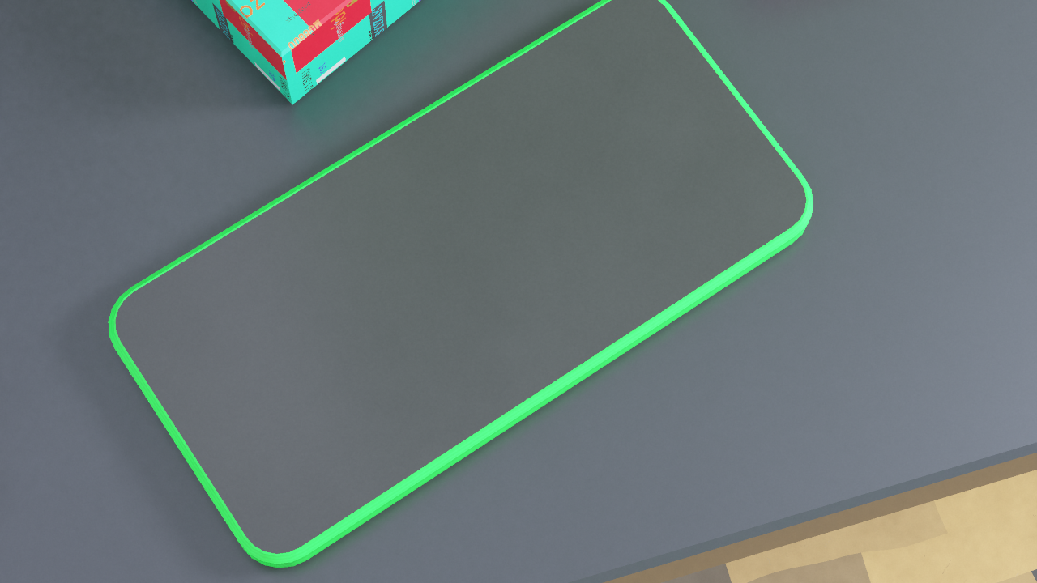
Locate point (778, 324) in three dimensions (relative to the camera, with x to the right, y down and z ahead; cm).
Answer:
(6.3, 0.8, 47.6)

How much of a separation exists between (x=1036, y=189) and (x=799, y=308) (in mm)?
68

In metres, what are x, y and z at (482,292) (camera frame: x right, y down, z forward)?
(-0.009, 0.000, 0.469)

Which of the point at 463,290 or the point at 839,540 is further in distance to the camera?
the point at 839,540

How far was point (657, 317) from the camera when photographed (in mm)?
468

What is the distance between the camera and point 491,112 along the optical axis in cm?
48.4

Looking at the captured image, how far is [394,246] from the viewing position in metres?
0.472

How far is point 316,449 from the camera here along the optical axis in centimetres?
45.6

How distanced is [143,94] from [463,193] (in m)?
0.086

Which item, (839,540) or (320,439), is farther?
(839,540)

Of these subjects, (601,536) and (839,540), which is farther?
(839,540)

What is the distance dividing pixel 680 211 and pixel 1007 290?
0.269 feet

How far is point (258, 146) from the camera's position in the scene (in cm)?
48.9

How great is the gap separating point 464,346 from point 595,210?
47 millimetres

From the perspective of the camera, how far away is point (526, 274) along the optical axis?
1.544 feet

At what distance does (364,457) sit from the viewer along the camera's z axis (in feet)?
1.495

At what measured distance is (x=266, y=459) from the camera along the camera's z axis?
0.455m
